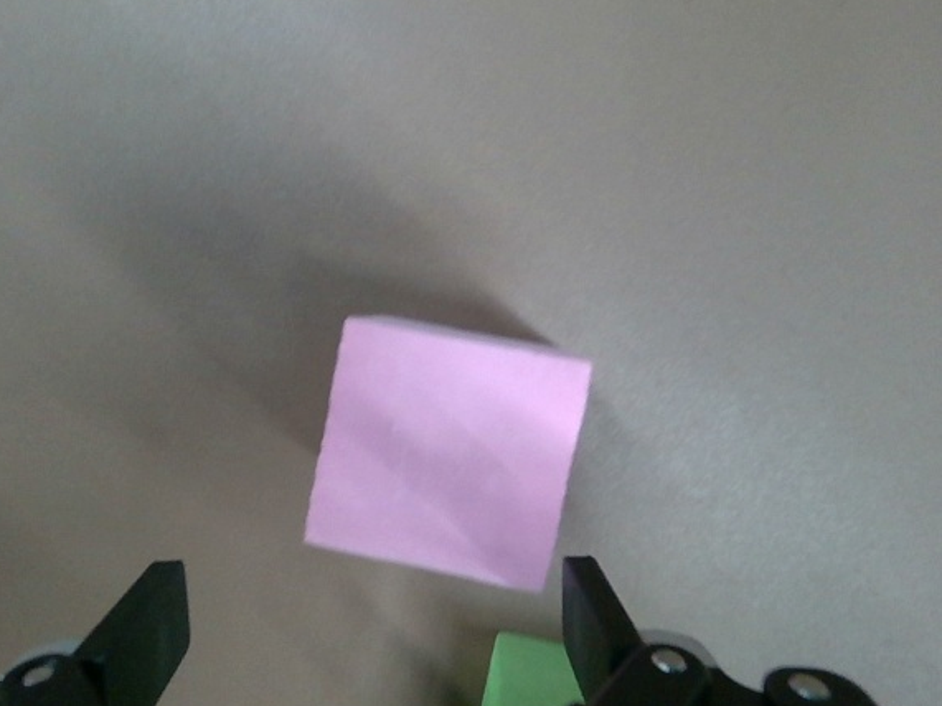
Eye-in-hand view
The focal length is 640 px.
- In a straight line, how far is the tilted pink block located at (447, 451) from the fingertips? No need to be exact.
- 4cm
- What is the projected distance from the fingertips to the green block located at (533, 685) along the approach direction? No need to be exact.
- 2cm
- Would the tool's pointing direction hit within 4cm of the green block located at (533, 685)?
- No
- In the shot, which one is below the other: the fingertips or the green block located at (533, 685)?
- The green block located at (533, 685)
